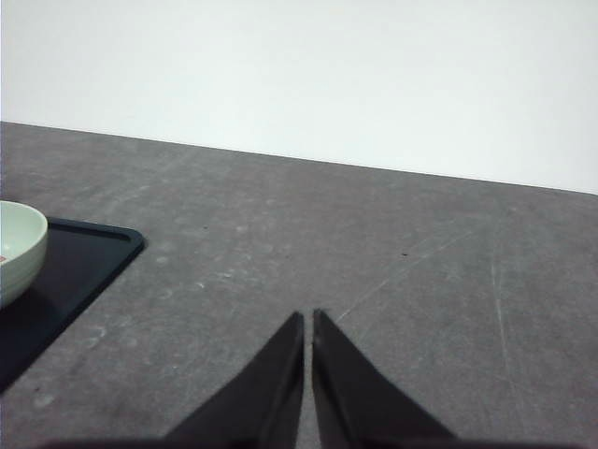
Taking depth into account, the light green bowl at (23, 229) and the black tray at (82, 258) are 0.060 m apart.
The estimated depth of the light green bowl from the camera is 0.350 m.
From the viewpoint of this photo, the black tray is 0.397 m away.
